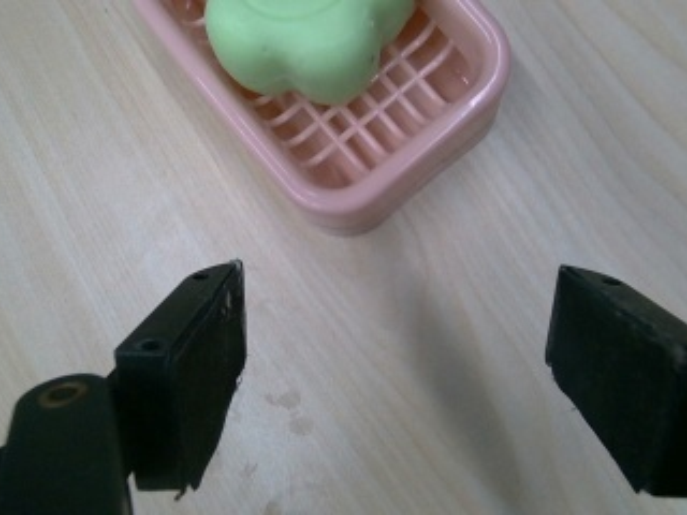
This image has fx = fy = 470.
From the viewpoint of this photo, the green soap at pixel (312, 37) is 13.0 cm away.
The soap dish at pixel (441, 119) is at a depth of 14.1 cm.
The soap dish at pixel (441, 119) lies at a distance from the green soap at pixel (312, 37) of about 4.4 cm.
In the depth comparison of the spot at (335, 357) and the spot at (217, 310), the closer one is the spot at (217, 310).
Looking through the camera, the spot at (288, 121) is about 16.5 cm away.
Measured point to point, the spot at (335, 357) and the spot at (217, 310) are 9.3 cm apart.
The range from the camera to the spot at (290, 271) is 17.4 cm.
